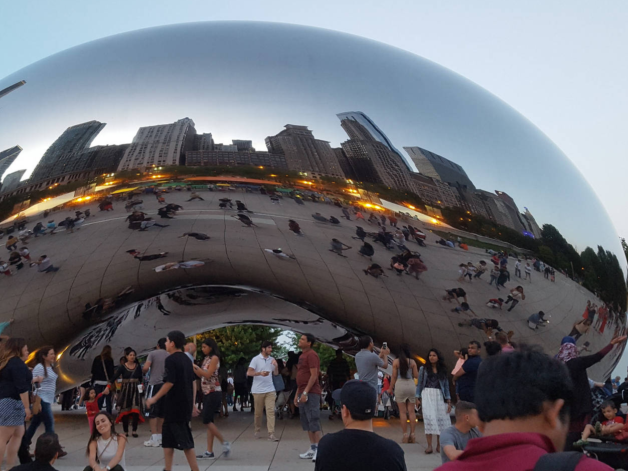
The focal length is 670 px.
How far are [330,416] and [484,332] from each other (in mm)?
5869

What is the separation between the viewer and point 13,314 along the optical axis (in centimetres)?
684

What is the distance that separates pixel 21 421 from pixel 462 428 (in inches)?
143

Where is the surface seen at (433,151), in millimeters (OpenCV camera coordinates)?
(1155, -822, 6698)

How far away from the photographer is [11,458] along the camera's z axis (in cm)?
568

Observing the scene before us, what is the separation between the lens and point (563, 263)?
7.12 m

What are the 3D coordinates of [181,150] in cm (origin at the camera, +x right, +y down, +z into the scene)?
(-125, -80, 625)

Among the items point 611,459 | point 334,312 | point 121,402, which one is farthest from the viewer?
point 121,402

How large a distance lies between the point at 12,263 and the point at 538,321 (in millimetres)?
5336

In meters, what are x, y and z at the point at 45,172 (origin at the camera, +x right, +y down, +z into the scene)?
(-2.58, -0.61, 6.27)

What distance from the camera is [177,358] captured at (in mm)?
5654

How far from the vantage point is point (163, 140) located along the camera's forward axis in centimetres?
627

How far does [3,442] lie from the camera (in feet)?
18.1

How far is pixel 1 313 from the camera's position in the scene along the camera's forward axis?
680 cm

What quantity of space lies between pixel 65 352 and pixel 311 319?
3130 mm

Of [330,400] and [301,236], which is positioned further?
[330,400]

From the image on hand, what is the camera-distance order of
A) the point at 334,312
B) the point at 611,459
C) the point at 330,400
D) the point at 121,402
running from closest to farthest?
the point at 611,459 → the point at 334,312 → the point at 121,402 → the point at 330,400

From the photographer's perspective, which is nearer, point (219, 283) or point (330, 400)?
point (219, 283)

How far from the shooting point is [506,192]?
689 cm

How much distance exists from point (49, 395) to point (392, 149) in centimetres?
431

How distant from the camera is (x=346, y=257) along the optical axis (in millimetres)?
6683

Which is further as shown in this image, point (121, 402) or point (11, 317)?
point (121, 402)

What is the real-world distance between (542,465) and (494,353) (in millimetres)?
5594
